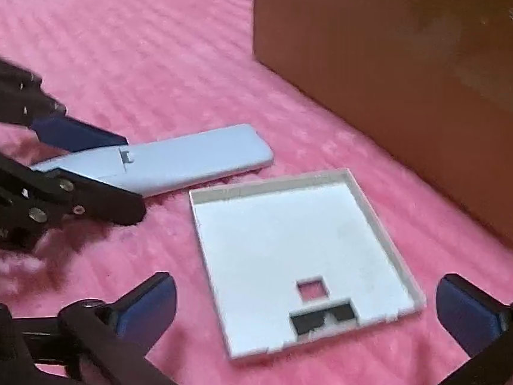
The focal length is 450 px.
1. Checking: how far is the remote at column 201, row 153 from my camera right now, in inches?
9.3 in.
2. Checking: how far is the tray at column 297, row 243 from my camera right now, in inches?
8.1 in.
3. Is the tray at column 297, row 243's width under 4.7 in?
Yes.
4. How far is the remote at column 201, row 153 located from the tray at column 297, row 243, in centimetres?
7.3 cm.
